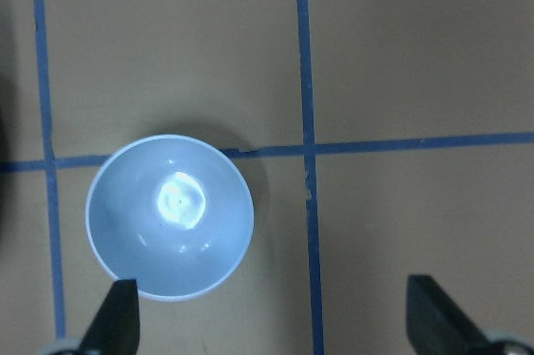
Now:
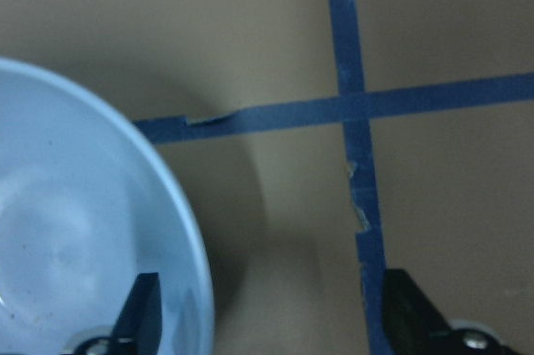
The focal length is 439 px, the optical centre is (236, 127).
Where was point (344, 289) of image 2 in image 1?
[300, 217]
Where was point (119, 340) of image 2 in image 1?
on the gripper
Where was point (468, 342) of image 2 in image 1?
on the gripper
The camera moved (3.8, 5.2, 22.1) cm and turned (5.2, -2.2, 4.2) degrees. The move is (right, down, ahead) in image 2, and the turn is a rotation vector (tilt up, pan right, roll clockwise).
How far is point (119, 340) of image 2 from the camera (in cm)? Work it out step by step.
Same point in image 1: it moves with the camera, so can't triangulate
Estimated depth: about 10.5 cm
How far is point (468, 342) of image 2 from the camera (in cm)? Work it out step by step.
Same point in image 1: it moves with the camera, so can't triangulate
Estimated depth: about 10.2 cm
